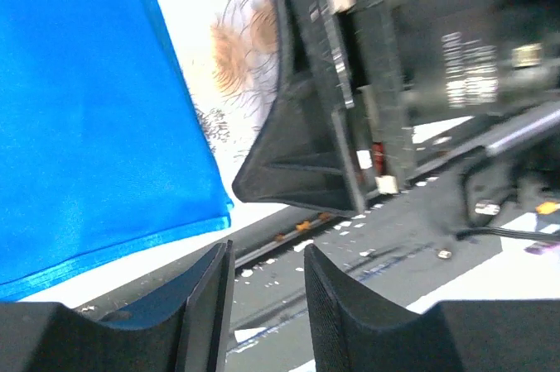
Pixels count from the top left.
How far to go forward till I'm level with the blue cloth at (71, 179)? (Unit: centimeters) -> around 6.5 cm
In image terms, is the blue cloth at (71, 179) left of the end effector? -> yes
